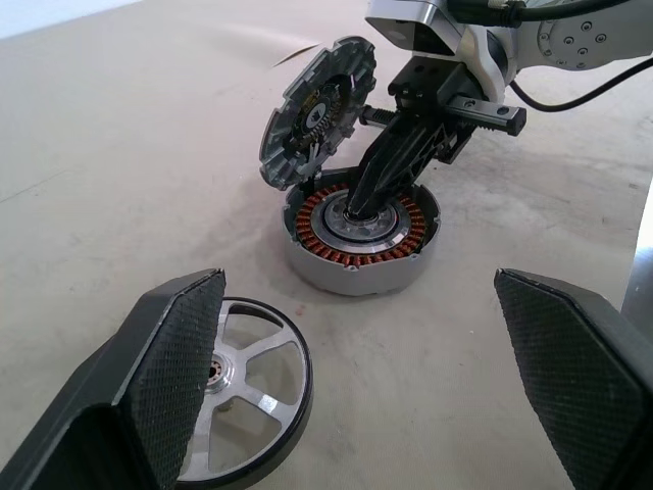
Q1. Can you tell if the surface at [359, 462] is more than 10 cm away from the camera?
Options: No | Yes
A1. Yes

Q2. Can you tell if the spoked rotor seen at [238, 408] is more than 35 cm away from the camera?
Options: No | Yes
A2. No

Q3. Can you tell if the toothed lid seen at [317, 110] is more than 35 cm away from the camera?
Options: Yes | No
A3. No

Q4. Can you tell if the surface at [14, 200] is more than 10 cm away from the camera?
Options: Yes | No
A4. Yes

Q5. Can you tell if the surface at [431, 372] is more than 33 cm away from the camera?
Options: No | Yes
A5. No

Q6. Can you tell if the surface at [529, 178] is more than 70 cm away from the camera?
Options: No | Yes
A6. No

